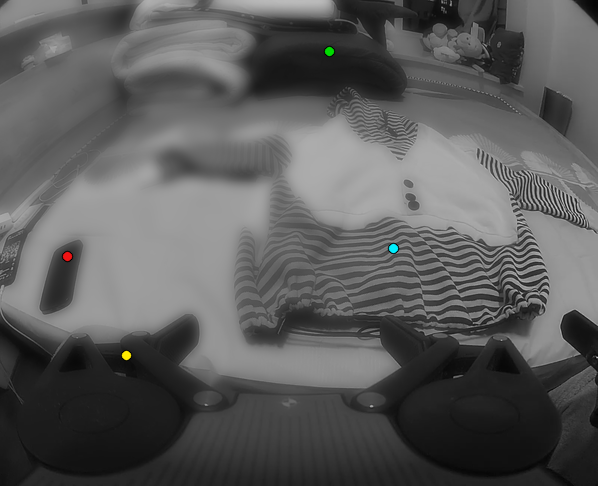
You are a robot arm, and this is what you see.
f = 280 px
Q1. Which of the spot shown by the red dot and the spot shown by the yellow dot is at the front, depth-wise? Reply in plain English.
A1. The spot shown by the yellow dot is nearer.

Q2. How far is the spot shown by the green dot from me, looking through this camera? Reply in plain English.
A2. It's roughly 0.785 m from the lens.

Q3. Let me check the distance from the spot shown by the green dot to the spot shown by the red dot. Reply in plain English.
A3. They're about 0.975 m apart.

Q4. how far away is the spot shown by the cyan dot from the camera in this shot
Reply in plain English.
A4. 0.361 m, roughly.

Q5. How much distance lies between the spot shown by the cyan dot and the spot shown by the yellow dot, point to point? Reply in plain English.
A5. My estimate is 0.345 m.

